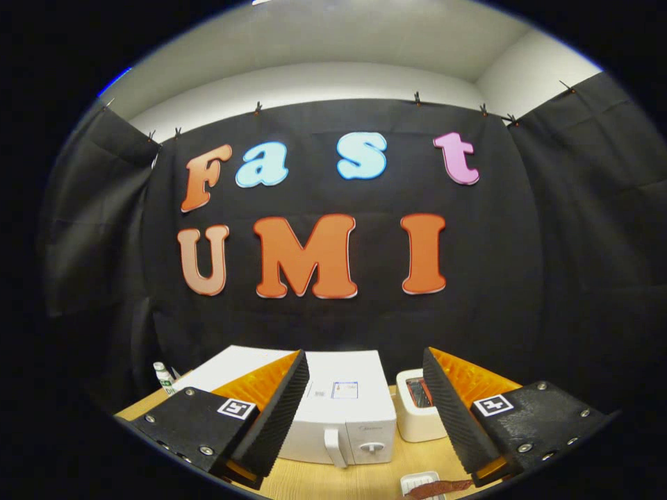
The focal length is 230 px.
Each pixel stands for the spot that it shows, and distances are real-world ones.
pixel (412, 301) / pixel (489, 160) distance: 724 mm
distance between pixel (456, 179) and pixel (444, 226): 223 mm
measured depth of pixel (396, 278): 697 mm
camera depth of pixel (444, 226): 693 mm
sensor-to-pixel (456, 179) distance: 708 mm
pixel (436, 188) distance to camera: 713 mm
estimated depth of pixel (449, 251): 682 mm
